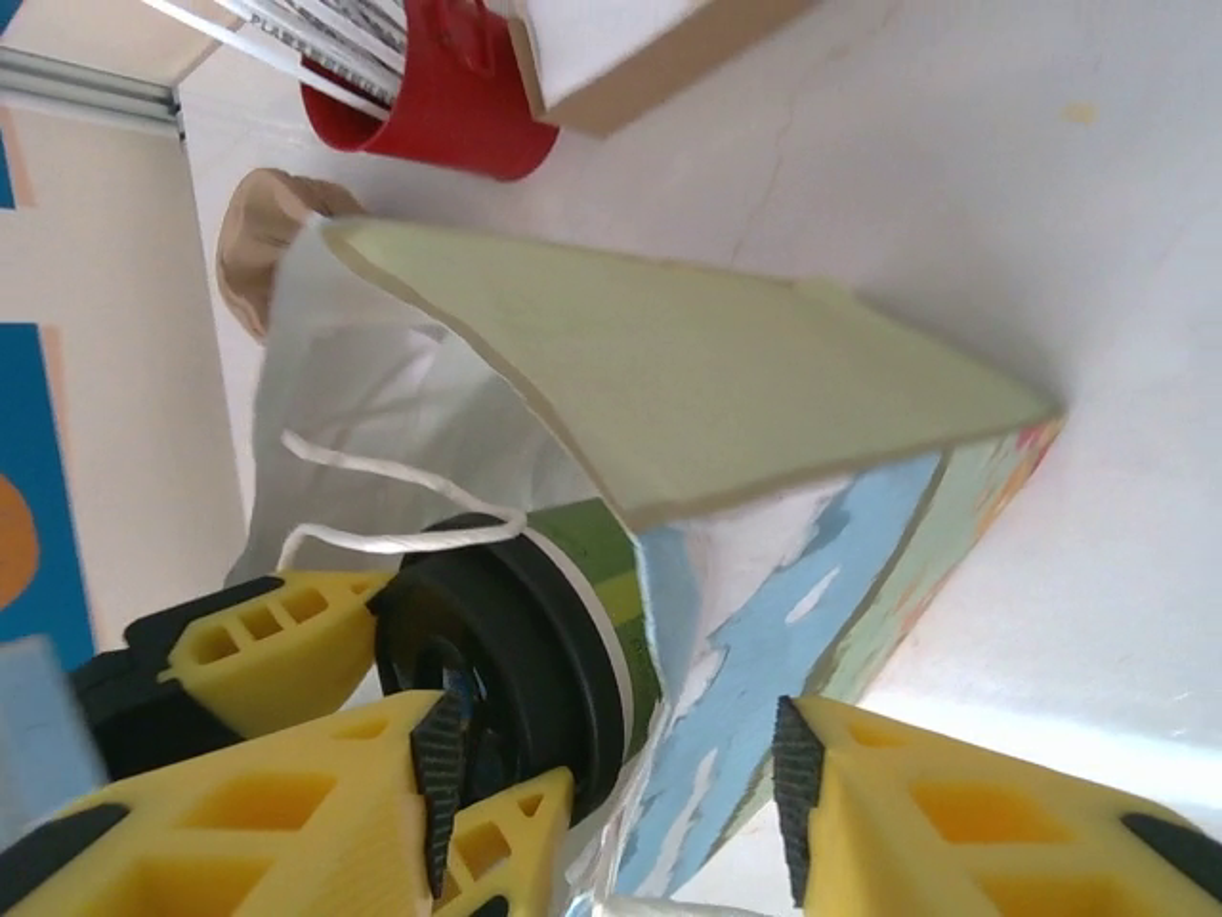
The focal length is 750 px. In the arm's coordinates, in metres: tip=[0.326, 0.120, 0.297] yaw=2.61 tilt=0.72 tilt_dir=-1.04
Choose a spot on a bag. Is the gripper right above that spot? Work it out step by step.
Bag: at (799, 459)
Where the gripper would land: (1008, 475)
Gap right in the image ≈ -0.010 m
Gap up in the image ≈ 0.024 m
Image right, in the arm's axes = (cos(yaw), sin(yaw)) = (cos(2.61), sin(2.61)) = (-0.862, 0.507)
Image up, in the arm's axes = (-sin(yaw), cos(yaw)) = (-0.507, -0.862)
Move = gap right * image right + gap up * image up = -0.010 * (-0.862, 0.507) + 0.024 * (-0.507, -0.862) = (-0.004, -0.026) m
New position = tip + move = (0.326, 0.120) + (-0.004, -0.026) = (0.322, 0.094) m
Length of the move = sqrt((-0.004)^2 + (-0.026)^2) = 0.026 m
Lined up (within 0.02 m)? 0.026 >= 0.02, so no
